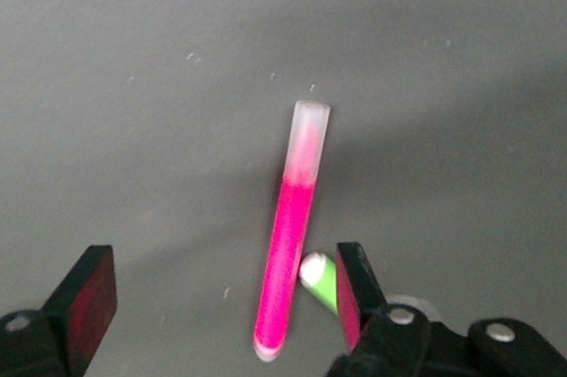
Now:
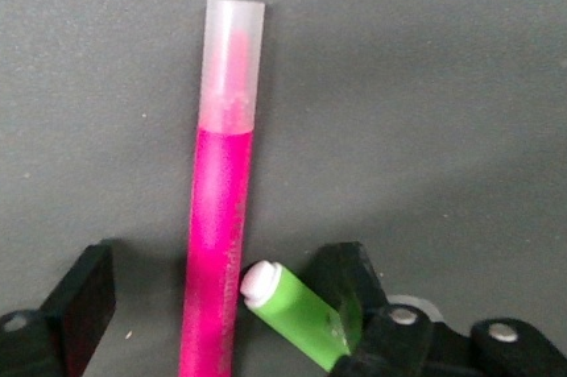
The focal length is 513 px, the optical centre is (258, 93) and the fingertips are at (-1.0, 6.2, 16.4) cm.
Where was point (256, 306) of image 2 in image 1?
[307, 286]
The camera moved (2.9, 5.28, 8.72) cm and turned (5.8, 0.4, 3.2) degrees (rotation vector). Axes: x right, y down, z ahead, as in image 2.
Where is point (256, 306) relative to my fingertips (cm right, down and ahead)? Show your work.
In image 1: (307, 286)
Lens distortion: small
Corrected for the turn = (307, 286) rotated by (-5.8, -0.4, -3.2) degrees = (318, 345)
Parallax in x = 318 − 256 = 62 px
Pixels from centre = 318 − 258 = 60 px
Depth = (focal length × move right − pixels from centre × move ahead) ÷ parallax = (513 × 2.9 − 60 × 8.72) ÷ 62 = (1487.7 − 523.2) ÷ 62 = 964.5 ÷ 62 = 15.6 cm
Right of the camera = (x − centre x) × depth ÷ focal length = (256 − 258) × 15.6 ÷ 513 = -0.1 cm
Down from the camera = (y − centre y) × depth ÷ focal length = (306 − 93) × 15.6 ÷ 513 = 6.5 cm
Offset = (right, down, depth) − fingertips = (-0.1, 6.5, 15.6) − (-1.0, 6.2, 16.4) = (0.9, 0.3, -0.8) cm
Between the fingers? yes
